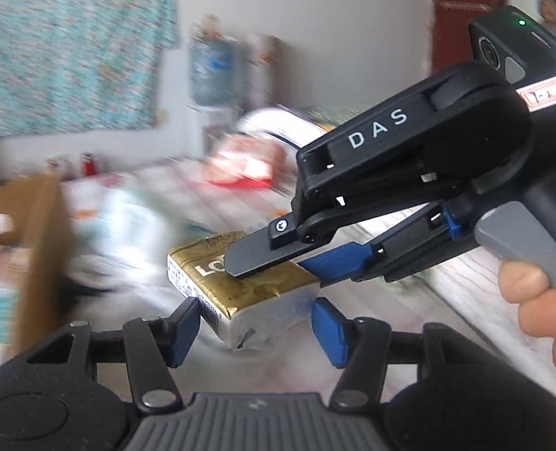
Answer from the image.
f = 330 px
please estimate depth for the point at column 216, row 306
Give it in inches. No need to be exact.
5 in.

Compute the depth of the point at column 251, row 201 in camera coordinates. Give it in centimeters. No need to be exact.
53 cm.

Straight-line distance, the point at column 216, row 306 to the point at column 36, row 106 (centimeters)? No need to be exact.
201 cm.

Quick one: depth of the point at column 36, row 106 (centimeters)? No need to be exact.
141 cm.

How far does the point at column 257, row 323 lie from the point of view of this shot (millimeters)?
136 mm.

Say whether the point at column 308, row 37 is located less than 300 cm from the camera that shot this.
Yes.

